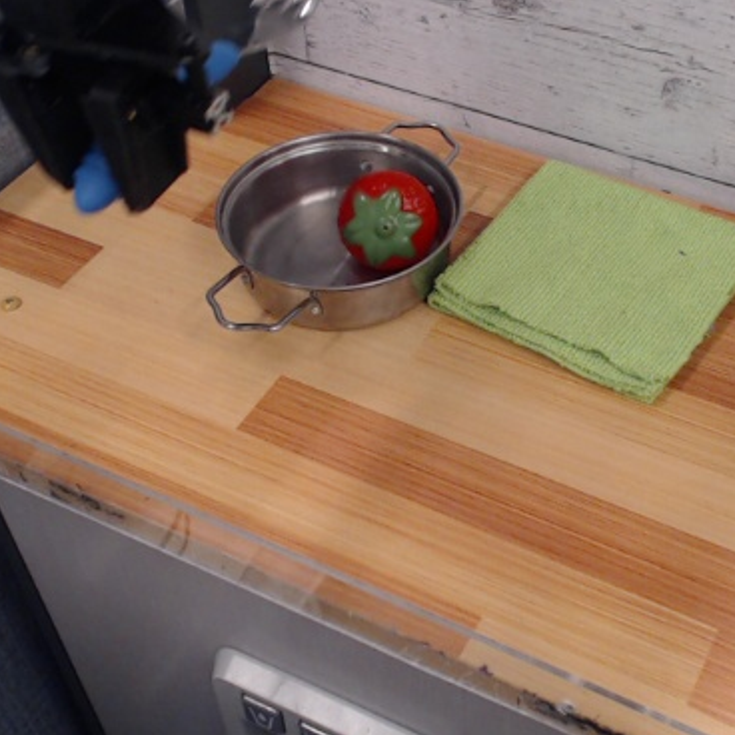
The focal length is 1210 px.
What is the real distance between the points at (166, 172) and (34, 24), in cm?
6.5
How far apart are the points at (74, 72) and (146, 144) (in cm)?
3.1
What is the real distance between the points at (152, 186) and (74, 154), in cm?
3.9
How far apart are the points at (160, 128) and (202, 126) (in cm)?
2.3
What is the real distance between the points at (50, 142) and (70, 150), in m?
0.010
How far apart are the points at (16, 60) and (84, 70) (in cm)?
2.3
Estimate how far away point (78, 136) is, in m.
0.404
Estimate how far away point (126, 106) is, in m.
0.358
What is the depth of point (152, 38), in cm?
34.8
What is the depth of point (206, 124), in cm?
35.9
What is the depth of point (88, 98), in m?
0.361
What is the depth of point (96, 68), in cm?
37.1
